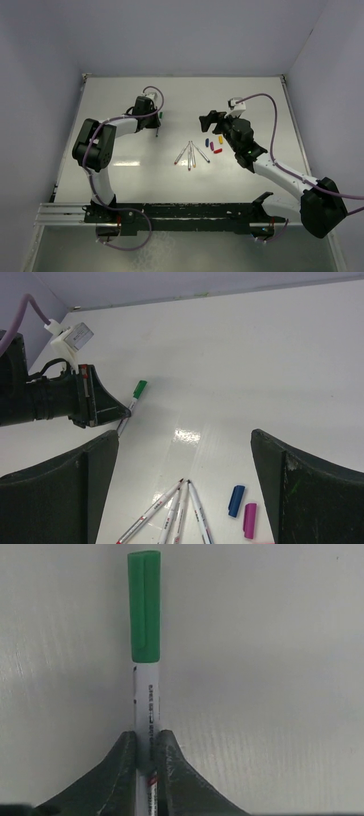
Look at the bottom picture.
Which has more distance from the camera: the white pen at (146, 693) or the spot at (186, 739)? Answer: spot at (186, 739)
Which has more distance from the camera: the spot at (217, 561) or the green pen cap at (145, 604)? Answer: spot at (217, 561)
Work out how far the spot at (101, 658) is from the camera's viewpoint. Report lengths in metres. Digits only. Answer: 0.143
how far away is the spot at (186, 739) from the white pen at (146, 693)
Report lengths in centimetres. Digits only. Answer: 3.5
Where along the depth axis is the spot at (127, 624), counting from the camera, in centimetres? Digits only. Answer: 14.5
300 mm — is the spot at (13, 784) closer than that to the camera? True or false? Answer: true
